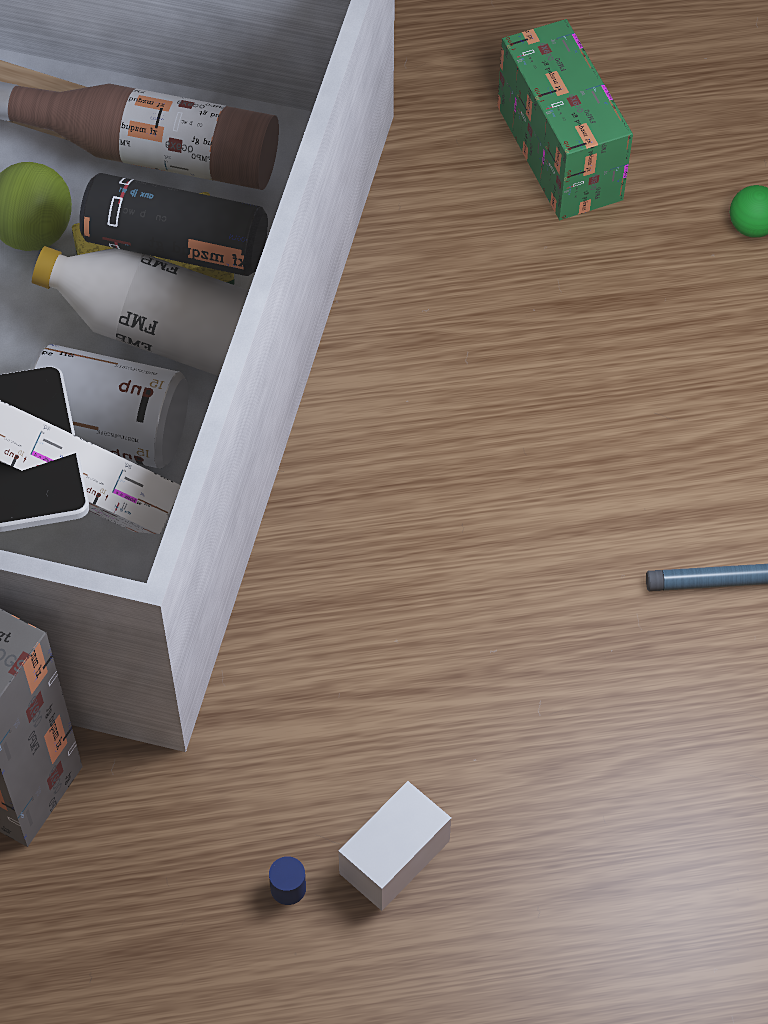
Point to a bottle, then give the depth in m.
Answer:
[153, 130], 1.809 m

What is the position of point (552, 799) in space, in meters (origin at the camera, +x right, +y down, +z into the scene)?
(0.118, 0.202, 1.607)

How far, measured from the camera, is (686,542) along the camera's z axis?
1.713 meters

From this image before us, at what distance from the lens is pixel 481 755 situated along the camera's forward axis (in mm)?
1624

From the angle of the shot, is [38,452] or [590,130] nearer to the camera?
[38,452]

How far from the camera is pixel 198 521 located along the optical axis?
1.493 meters

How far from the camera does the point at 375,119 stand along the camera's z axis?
6.015ft

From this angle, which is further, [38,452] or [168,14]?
[168,14]

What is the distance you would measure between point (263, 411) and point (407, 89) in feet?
1.406

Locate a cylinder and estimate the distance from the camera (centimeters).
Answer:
(287, 880), 154.7 centimeters

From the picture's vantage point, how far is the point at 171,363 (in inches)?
70.45

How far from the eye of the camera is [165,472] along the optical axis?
173.9cm

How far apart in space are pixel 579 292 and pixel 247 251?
0.291 meters

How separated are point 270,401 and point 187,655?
20.8cm

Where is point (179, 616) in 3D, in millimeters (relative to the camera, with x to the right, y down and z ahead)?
(-134, 68, 1500)

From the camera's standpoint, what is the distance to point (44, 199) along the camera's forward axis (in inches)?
70.55

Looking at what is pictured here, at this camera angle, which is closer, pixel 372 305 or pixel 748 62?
pixel 372 305

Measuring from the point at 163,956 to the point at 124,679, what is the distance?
0.621 ft

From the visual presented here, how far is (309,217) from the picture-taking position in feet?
5.395
